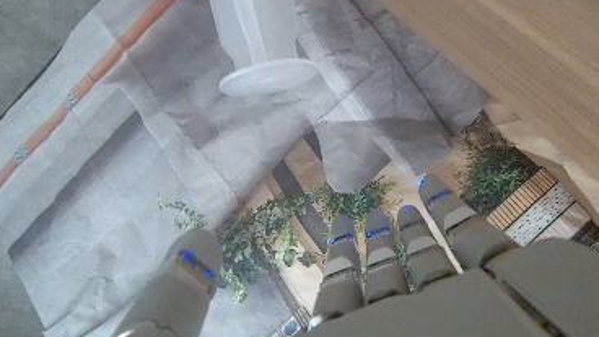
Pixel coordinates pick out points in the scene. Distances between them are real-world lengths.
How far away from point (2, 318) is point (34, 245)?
2.145 ft

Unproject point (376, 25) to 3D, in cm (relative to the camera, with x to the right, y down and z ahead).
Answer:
(13.5, -22.0, 62.5)

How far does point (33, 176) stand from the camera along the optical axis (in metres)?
0.86

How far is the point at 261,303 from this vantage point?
555 mm

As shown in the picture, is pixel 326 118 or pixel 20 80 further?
pixel 20 80

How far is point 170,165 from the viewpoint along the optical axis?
0.72 metres

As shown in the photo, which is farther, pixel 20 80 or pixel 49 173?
pixel 20 80

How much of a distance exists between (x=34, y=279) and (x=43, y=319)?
0.248ft

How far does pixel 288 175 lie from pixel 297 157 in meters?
0.03

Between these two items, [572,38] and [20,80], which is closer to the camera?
[572,38]

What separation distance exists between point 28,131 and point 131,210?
13.11 inches

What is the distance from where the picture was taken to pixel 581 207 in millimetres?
407

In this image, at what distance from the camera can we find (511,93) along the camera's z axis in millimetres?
448

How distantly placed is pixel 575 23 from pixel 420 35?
301 mm

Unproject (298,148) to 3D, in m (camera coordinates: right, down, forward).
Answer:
(0.004, -0.029, 0.640)

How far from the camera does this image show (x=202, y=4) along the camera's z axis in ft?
2.65

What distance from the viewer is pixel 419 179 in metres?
0.49

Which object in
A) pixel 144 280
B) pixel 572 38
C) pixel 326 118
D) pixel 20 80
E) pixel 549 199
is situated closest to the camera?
pixel 572 38

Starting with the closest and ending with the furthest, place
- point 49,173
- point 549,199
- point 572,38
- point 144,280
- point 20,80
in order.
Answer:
1. point 572,38
2. point 549,199
3. point 144,280
4. point 49,173
5. point 20,80

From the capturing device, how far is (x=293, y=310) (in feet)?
1.74

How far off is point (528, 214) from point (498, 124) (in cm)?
12.8

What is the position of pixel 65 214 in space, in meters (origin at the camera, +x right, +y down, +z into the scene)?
(-0.435, 0.087, 0.799)

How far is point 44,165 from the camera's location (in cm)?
85.8
